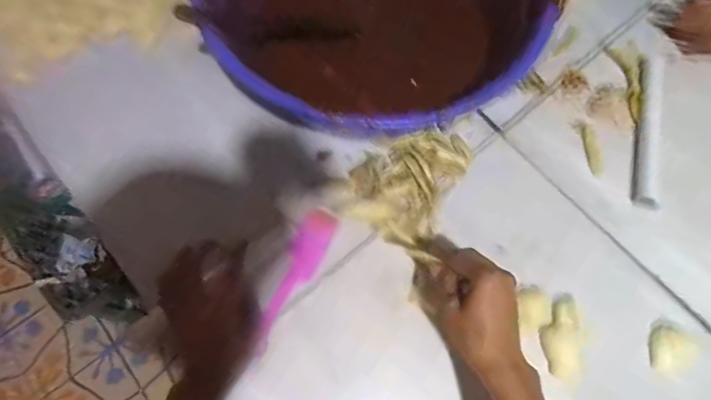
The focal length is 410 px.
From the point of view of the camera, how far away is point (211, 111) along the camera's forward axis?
0.626 metres

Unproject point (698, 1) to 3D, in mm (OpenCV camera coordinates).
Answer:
(476, -276, 567)

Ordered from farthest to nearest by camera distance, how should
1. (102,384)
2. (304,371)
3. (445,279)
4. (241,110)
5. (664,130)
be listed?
(102,384) > (664,130) > (241,110) > (304,371) > (445,279)

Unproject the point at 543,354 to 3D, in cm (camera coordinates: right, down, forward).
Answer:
(22.5, 18.4, 48.7)

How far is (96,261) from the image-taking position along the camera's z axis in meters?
0.631

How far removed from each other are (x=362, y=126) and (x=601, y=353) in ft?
1.346

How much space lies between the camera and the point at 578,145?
1.923 ft

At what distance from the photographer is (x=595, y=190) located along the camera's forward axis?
0.567 m

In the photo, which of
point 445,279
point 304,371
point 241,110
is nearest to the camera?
point 445,279

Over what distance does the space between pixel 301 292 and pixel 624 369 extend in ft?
1.311

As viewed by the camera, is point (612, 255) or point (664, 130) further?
point (664, 130)

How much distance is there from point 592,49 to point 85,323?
1.568 meters

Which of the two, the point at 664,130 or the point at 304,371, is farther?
the point at 664,130

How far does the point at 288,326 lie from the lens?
478 mm

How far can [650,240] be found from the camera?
75.7cm

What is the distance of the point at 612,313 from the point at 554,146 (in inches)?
9.21

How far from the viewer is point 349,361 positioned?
480mm

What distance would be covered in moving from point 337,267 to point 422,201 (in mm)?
144

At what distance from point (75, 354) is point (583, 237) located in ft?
5.044

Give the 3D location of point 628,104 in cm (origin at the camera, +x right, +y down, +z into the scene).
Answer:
(40.0, -14.0, 59.8)

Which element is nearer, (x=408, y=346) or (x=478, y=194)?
(x=408, y=346)

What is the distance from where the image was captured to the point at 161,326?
46.5cm

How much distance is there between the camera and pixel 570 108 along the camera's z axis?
1.973 ft
